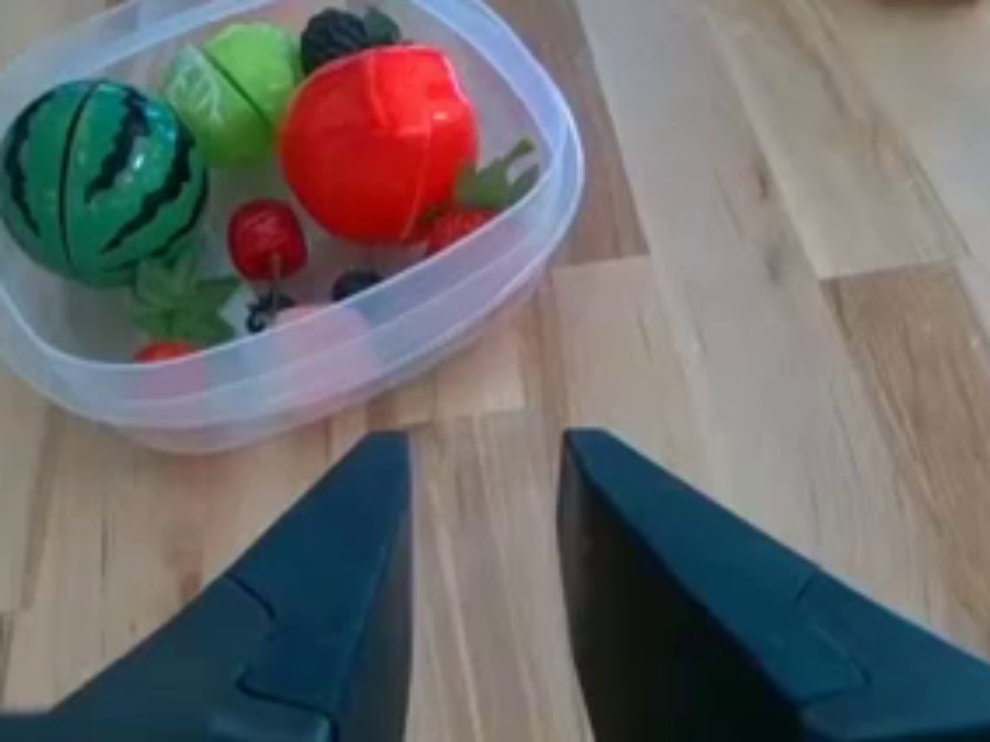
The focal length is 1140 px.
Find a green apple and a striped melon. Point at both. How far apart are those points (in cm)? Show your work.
Green apple: at (236, 82), depth: about 32.8 cm
Striped melon: at (103, 169), depth: about 30.3 cm
Difference in the image plane: about 4.2 cm
Depth difference = 32.8 - 30.3 = 2.5 cm
Distance = sqrt(difference in the image plane^2 + depth difference^2) = sqrt(4.2^2 + 2.5^2) = 4.9 cm
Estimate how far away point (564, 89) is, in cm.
39.0
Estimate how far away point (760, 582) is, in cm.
7.3
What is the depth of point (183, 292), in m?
0.32
